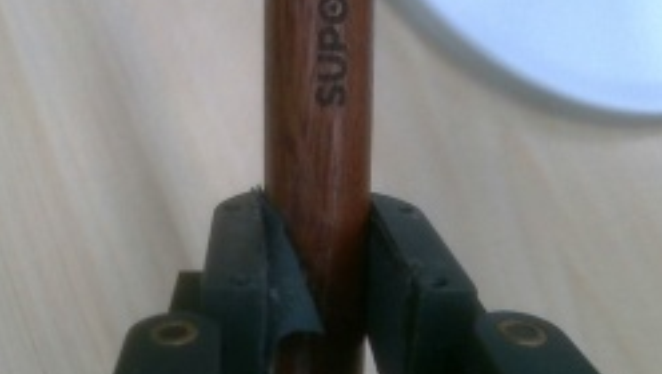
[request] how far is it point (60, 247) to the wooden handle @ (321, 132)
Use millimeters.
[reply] ~113 mm
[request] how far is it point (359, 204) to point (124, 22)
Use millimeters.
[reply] ~133 mm
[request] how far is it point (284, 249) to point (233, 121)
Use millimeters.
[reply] ~109 mm
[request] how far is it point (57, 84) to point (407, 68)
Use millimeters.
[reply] ~120 mm
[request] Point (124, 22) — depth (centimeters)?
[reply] ~18.8 cm
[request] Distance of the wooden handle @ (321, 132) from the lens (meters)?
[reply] ~0.091 m
